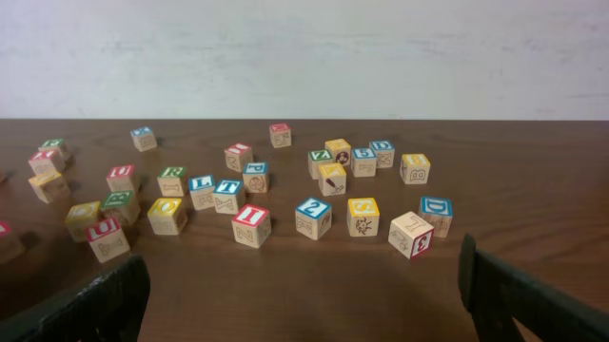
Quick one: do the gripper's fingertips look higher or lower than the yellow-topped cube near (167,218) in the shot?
lower
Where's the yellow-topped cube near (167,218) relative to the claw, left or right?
left
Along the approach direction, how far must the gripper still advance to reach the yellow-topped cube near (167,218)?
20.9 centimetres
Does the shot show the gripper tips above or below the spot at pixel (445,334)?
above
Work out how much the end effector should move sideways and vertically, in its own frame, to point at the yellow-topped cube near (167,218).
14.7 centimetres to the left; 11.6 centimetres down
